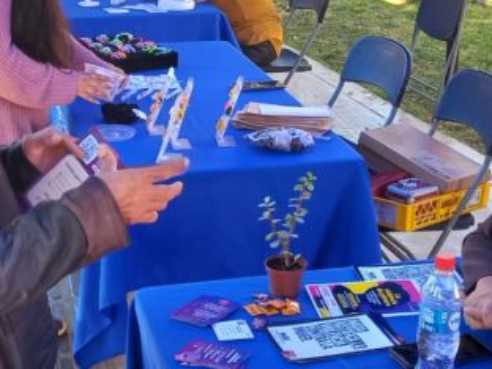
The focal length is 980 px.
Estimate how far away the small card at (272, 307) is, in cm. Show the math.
Edge pixels: (242, 306), (300, 305)
Physical size ≈ 12.9 cm
Apparent size = √((300 − 242)² + (306 − 305)²) = 58 px
Depth = focal length × physical size / apparent size = 980 × 12.9 / 58 = 218.0 cm
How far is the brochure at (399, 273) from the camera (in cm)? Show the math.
Edge pixels: (356, 270), (432, 270)
Physical size ≈ 18.8 cm
Apparent size = 432 − 356 = 76 px
Depth = focal length × physical size / apparent size = 980 × 18.8 / 76 = 242.4 cm
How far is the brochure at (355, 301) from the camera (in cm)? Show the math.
Edge pixels: (310, 300), (420, 296)
Physical size ≈ 25.5 cm
Apparent size = √((420 − 310)² + (300 − 296)²) = 110 px
Depth = focal length × physical size / apparent size = 980 × 25.5 / 110 = 227.2 cm
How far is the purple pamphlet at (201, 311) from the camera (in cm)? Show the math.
Edge pixels: (172, 317), (238, 306)
Physical size ≈ 14.9 cm
Apparent size = √((238 − 172)² + (317 − 306)²) = 67 px
Depth = focal length × physical size / apparent size = 980 × 14.9 / 67 = 217.9 cm
